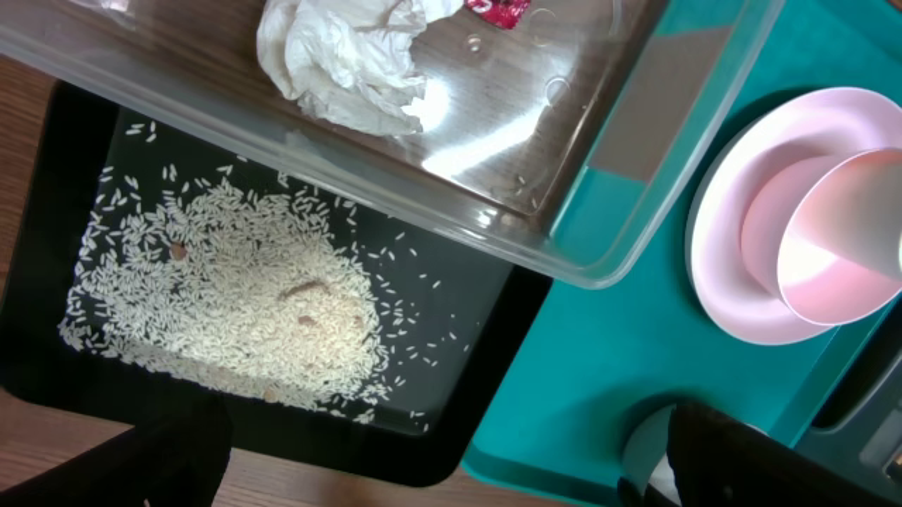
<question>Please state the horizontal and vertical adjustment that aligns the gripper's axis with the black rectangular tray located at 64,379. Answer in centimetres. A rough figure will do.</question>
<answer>Shift 24 cm left and 12 cm down.</answer>
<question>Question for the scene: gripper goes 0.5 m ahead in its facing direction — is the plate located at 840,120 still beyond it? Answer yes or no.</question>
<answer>No.</answer>
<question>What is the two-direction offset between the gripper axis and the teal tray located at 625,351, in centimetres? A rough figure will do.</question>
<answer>It's 13 cm right and 15 cm down.</answer>
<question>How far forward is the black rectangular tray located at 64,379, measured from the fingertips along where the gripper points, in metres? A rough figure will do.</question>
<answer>The black rectangular tray located at 64,379: 0.14 m.</answer>
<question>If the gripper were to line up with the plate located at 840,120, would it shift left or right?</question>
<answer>Hmm, right.</answer>
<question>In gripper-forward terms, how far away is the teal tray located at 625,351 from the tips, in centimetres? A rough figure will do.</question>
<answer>21 cm along the approach axis.</answer>
